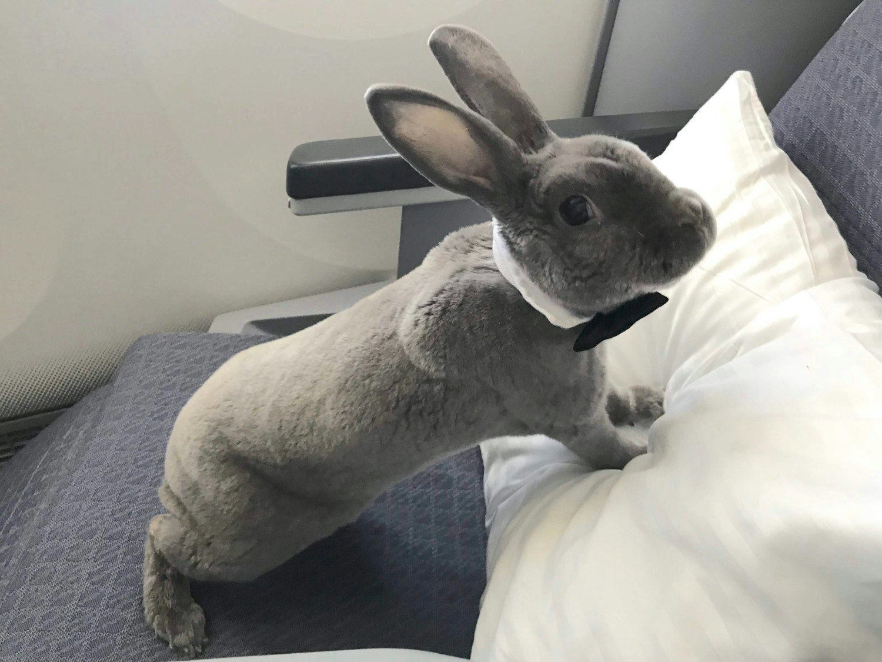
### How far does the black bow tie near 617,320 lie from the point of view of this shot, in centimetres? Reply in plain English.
Seen from the camera, the black bow tie near 617,320 lies at a depth of 48.1 cm.

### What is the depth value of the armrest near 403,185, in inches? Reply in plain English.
Relative to the camera, the armrest near 403,185 sits at a depth of 27.1 in.

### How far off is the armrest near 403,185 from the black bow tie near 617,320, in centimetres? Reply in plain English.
The Euclidean distance from the black bow tie near 617,320 to the armrest near 403,185 measures 27.5 cm.

